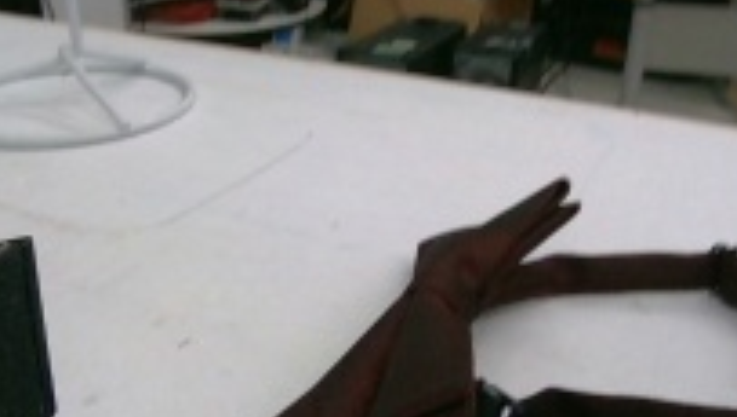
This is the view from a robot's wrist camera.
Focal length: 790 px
Give me the direct distance from point 404,30 to point 23,382. (in mm) 1870 millimetres
Quick one: depth of point 59,67? (in mm) 473 millimetres
If you stretched a string from point 88,139 straight to point 59,67, how long would it be? (in mm) 128 millimetres
